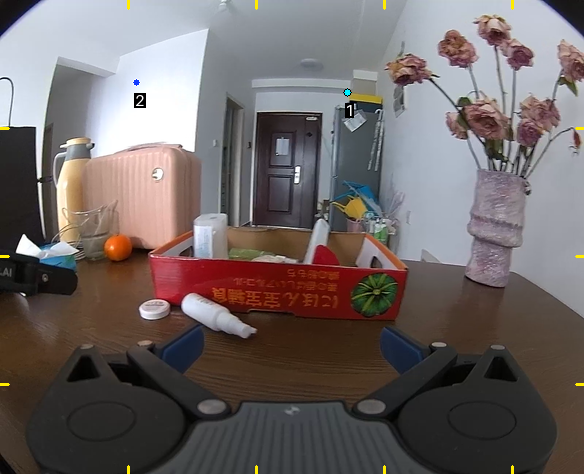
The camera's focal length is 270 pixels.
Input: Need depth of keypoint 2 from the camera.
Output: Somewhere near 2359 mm.
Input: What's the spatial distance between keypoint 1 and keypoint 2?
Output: Roughly 3329 mm in a straight line.
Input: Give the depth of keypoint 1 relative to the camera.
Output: Around 3927 mm.
